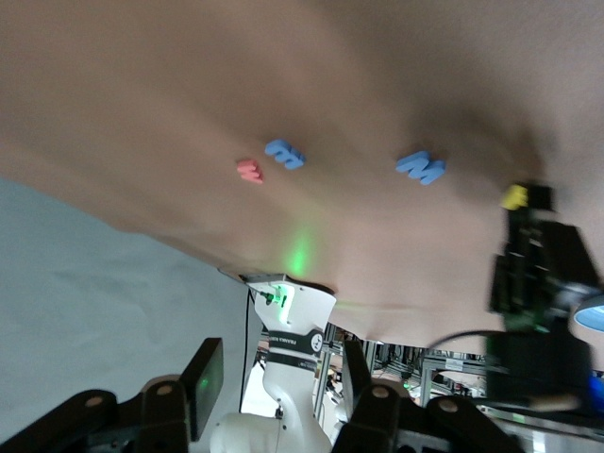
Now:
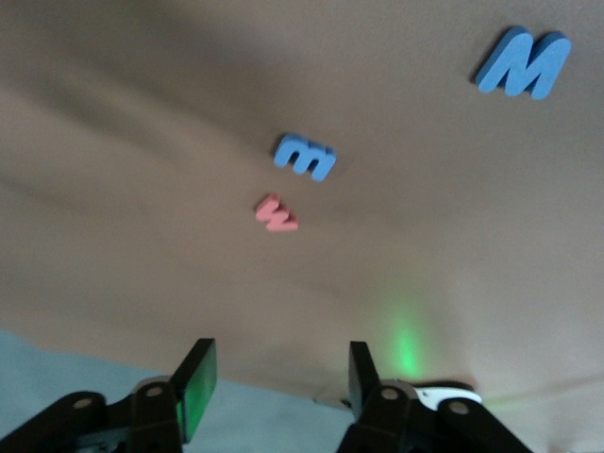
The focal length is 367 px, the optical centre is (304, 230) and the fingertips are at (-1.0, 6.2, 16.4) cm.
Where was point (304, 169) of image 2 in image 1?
[281, 161]
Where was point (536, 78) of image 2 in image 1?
[425, 176]
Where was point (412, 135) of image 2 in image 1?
[353, 170]
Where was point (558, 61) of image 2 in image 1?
[437, 174]
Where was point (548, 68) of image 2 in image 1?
[431, 175]
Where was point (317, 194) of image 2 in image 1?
[283, 174]
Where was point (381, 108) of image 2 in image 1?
[341, 152]
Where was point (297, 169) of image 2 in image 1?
[277, 159]
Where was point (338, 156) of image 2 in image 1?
[305, 163]
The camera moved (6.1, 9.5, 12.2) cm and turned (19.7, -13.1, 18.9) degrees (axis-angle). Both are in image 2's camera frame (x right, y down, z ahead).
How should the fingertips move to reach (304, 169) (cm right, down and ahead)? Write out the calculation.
Same point in image 1: (281, 161)
Lens distortion: small
With the camera's turn undone = (281, 161) rotated by (-19.7, 13.1, -18.9) degrees = (364, 284)
Shift in y = 284 − 169 = 115 px
Pixels from centre = 284 − 230 = 54 px
Depth = (focal length × move down − pixels from centre × move ahead) / shift = (367 × 9.5 − 54 × 12.2) / 115 = (3486.5 − 658.8) / 115 = 2827.7 / 115 = 24.6 cm
Right of the camera = (x − centre x) × depth / focal length = (304 − 304) × 24.6 / 367 = 0.0 cm
Down from the camera = (y − centre y) × depth / focal length = (169 − 230) × 24.6 / 367 = -4.1 cm
From the fingertips = (right, down, depth) − fingertips = (0.0, -4.1, 24.6) − (-1.0, 6.2, 16.4) = (1.0, -10.3, 8.2) cm
Between the fingers? no
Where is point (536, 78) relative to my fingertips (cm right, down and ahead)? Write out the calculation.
Same point in image 1: (425, 176)
Lens distortion: small
With the camera's turn undone = (425, 176) rotated by (-19.7, 13.1, -18.9) degrees = (519, 248)
Shift in y = 248 − 78 = 170 px
Pixels from centre = 248 − 230 = 18 px
Depth = (focal length × move down − pixels from centre × move ahead) / shift = (367 × 9.5 − 18 × 12.2) / 170 = (3486.5 − 219.6) / 170 = 3266.9 / 170 = 19.2 cm
Right of the camera ≈ 12.3 cm
Down from the camera ≈ -8.0 cm
From the fingertips = (right, down, depth) − fingertips = (12.3, -8.0, 19.2) − (-1.0, 6.2, 16.4) = (13.3, -14.2, 2.8) cm
Between the fingers? no
